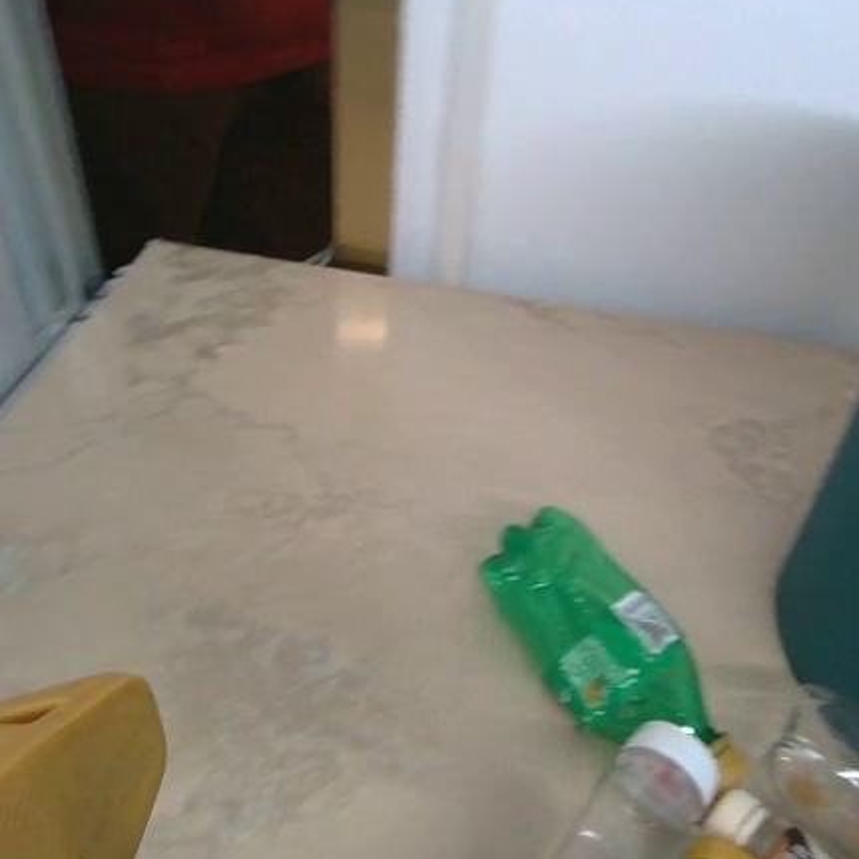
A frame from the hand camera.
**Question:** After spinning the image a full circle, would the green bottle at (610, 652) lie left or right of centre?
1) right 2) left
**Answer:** 1)

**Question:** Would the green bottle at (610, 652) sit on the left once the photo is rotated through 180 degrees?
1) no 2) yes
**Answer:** 2)

